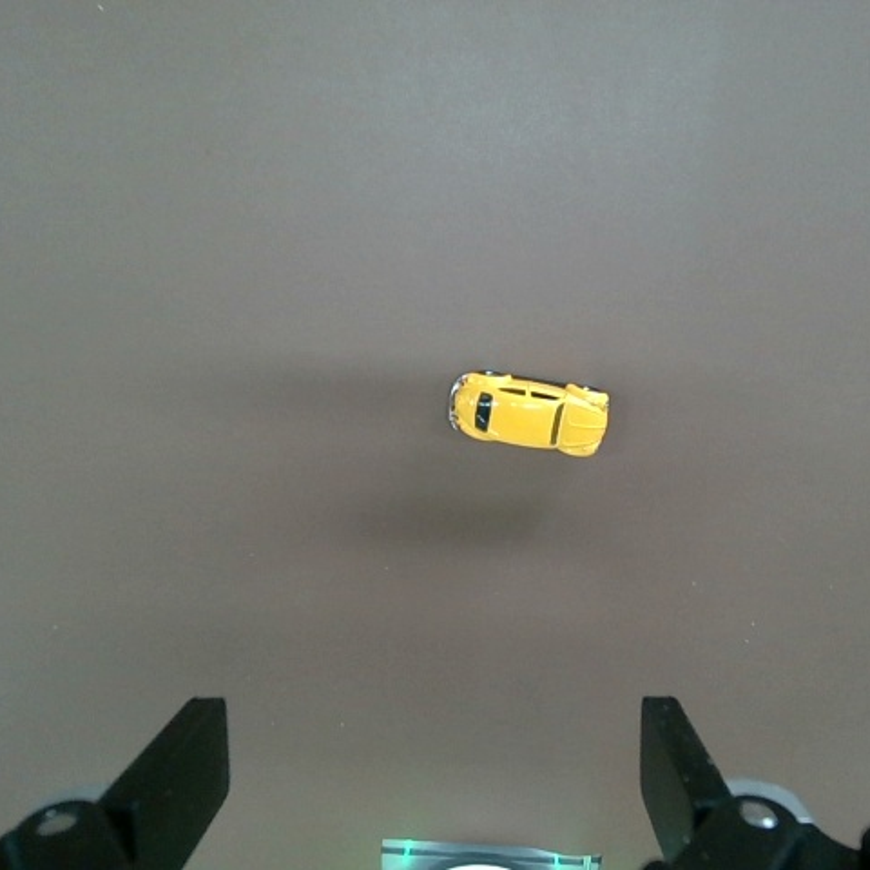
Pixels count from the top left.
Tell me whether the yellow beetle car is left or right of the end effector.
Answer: Right
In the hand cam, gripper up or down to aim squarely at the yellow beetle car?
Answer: Up
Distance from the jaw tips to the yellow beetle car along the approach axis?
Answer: 30.5 cm
